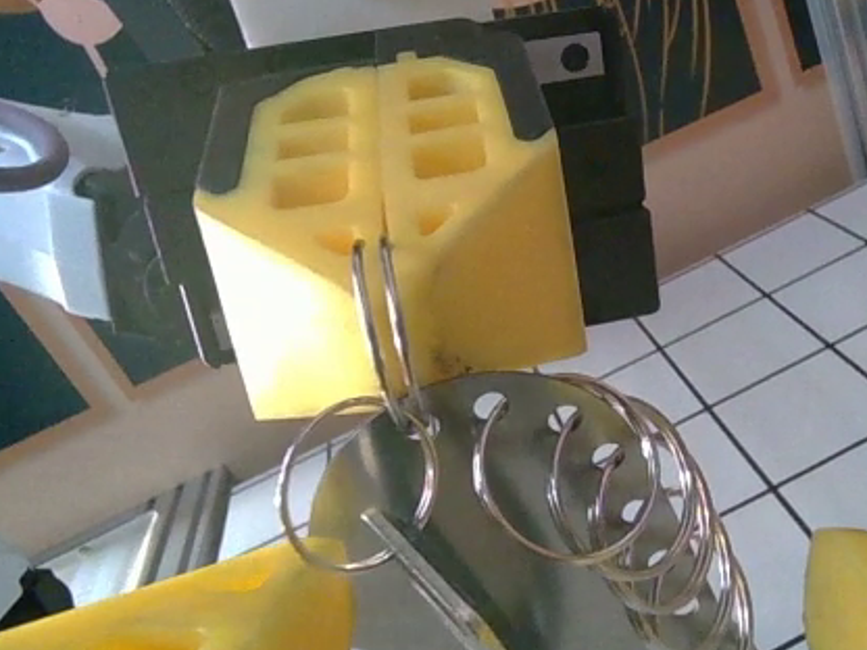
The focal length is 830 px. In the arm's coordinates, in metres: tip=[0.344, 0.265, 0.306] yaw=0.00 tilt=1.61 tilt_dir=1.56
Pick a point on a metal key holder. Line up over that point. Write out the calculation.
Metal key holder: at (499, 484)
Spot straight below the gripper: (578, 577)
Gap right in the image: about -0.005 m
Gap up in the image: about 0.005 m
Image right, in the arm's axes = (cos(yaw), sin(yaw)) = (cos(0.00), sin(0.00)) = (1.000, 0.000)
Image up, in the arm's axes = (-sin(yaw), cos(yaw)) = (0.000, 1.000)
Move = gap right * image right + gap up * image up = -0.005 * (1.000, 0.000) + 0.005 * (0.000, 1.000) = (-0.005, 0.005) m
Target = tip + move = (0.344, 0.265) + (-0.005, 0.005) = (0.339, 0.270) m
Distance to move = sqrt((-0.005)^2 + 0.005^2) = 0.007 m
Lined up already (within 0.02 m)? 0.007 < 0.02, so yes
